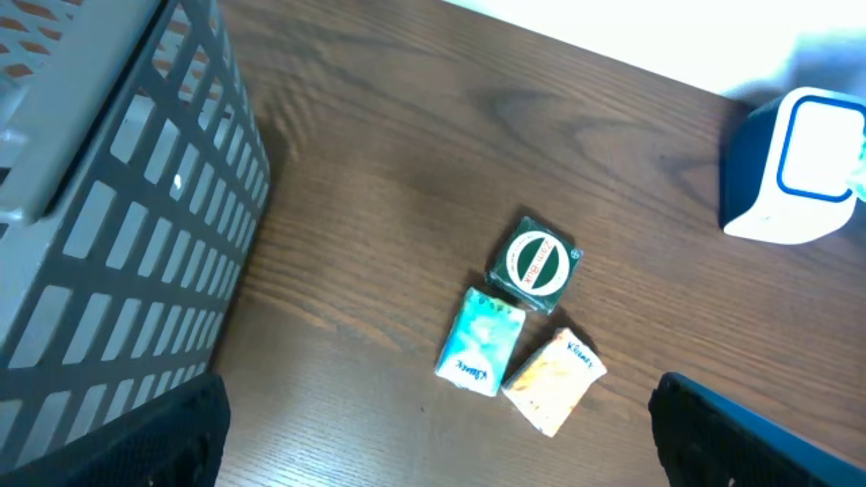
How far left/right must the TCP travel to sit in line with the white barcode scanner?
Right by 30.4cm
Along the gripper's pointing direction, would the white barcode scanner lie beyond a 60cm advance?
No
